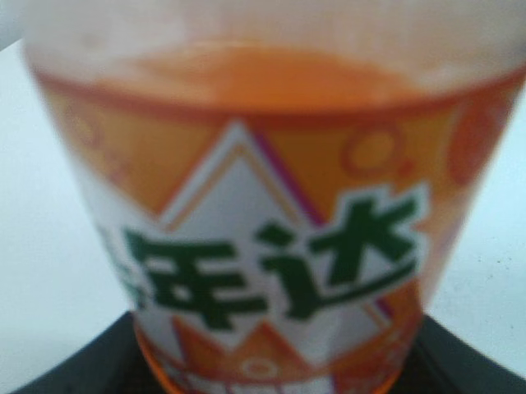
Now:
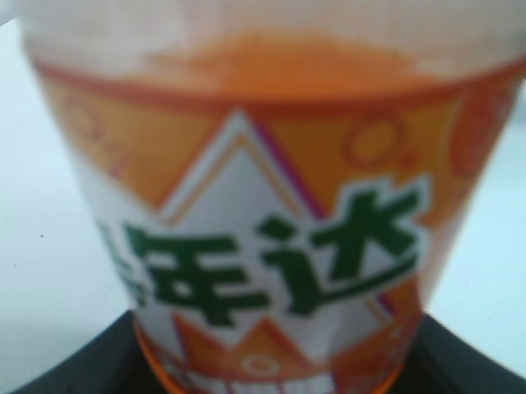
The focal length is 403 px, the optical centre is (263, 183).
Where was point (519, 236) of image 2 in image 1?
[515, 133]
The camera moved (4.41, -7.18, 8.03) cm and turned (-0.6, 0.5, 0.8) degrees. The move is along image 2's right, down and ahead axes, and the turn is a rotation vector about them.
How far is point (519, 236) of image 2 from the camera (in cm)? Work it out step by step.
Match in image 1: (515, 133)
Lens distortion: small
With the camera's turn undone = (515, 133) rotated by (0.6, -0.5, -0.8) degrees = (510, 126)
Disparity in y = 126 - 236 = -110 px
Pixels from centre = 126 - 183 = -57 px
Depth = (focal length * move down - pixels from centre * move ahead) / disparity = (403 * (-7.18) - (-57) * 8.03) / (-110) = (-2893.54 - (-457.71)) / (-110) = -2435.83 / (-110) = 22.1 cm
